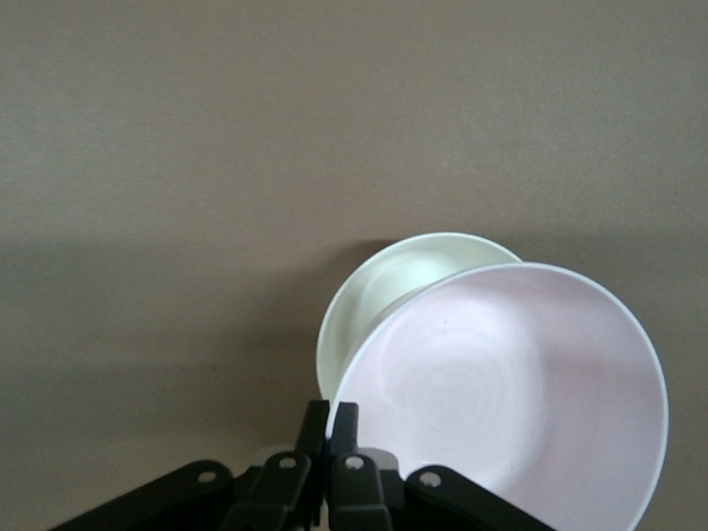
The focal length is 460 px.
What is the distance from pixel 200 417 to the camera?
0.254 meters

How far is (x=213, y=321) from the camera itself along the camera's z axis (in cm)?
24.8

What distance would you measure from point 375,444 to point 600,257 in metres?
0.183

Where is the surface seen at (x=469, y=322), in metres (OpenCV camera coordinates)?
(0.043, 0.021, 0.170)

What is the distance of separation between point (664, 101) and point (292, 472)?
283 mm

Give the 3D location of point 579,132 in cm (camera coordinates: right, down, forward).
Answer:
(12.7, -7.5, 25.7)

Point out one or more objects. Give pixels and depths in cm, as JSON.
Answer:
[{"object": "white bowl", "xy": [393, 286], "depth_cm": 23.5}, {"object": "pink bowl", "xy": [512, 399], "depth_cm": 17.3}]

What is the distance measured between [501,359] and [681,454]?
0.213 metres

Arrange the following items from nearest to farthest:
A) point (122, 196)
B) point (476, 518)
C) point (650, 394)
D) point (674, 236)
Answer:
point (476, 518) → point (650, 394) → point (122, 196) → point (674, 236)

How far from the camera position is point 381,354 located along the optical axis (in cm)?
17.0

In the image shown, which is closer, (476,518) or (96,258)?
(476,518)

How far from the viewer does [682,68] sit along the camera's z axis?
0.850 ft

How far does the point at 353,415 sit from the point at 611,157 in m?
0.216

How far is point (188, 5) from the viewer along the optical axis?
0.748 ft

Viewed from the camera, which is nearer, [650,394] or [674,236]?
[650,394]

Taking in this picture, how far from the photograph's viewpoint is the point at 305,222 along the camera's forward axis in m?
0.247

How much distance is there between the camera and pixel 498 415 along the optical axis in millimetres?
173

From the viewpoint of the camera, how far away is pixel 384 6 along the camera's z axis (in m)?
0.238
